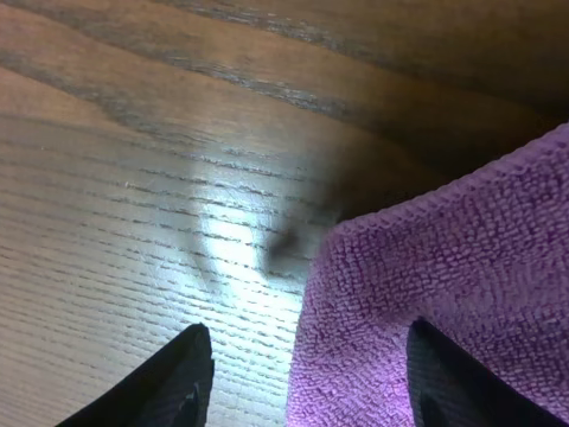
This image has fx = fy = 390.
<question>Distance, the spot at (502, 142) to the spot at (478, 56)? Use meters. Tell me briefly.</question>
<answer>I'd say 0.020 metres.</answer>
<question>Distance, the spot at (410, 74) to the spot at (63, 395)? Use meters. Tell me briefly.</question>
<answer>I'd say 0.167 metres.</answer>
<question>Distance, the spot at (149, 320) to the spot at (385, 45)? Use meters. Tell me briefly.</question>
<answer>I'd say 0.109 metres.</answer>
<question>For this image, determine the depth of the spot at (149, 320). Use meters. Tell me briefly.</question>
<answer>0.129 metres from the camera.</answer>
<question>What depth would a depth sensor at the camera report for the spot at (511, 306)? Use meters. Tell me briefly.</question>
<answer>0.084 metres or so.</answer>
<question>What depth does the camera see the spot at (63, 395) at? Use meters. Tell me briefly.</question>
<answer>Depth: 0.152 metres.</answer>
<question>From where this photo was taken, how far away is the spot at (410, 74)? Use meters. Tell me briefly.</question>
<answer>Depth: 0.086 metres.</answer>
